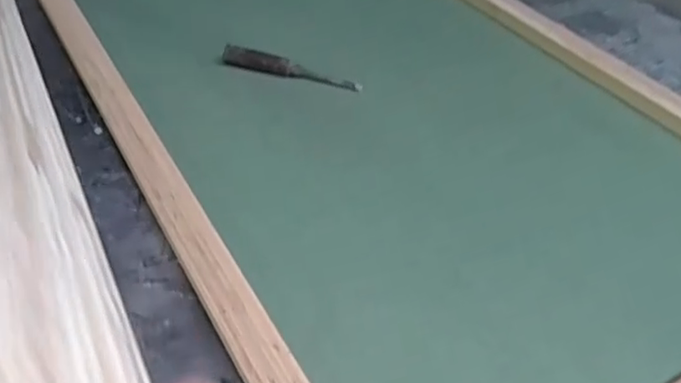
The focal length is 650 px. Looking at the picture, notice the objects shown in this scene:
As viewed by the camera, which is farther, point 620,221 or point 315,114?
point 315,114

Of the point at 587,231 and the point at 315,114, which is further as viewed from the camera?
the point at 315,114

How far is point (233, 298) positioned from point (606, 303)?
416 mm

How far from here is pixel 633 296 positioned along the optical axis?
73.4 cm

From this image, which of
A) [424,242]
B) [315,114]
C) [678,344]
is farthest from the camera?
[315,114]

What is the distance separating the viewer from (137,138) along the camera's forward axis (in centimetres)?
90.5

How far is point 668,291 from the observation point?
2.389 ft

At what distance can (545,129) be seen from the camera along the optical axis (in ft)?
3.052

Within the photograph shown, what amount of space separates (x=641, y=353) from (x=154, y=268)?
1.827 feet

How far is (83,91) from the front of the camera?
1055 mm

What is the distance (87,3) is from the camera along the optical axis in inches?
44.83

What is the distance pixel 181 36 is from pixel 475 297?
27.04 inches

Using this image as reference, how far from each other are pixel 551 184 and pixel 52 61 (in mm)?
836

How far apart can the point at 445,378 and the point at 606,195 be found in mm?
352

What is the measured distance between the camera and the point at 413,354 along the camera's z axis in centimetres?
69.1

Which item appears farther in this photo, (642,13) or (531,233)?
(642,13)

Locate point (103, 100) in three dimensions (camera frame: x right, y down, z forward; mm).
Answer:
(-358, -137, 975)

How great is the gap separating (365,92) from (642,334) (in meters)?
0.544

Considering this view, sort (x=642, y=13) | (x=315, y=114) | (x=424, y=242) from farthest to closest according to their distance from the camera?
(x=642, y=13), (x=315, y=114), (x=424, y=242)

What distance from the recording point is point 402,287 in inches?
29.26

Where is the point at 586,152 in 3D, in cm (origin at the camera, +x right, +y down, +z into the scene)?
(34.1, -5.4, 89.5)

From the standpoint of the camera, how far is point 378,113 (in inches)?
40.01

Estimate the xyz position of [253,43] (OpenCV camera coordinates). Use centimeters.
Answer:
(-14.9, -25.1, 109.8)
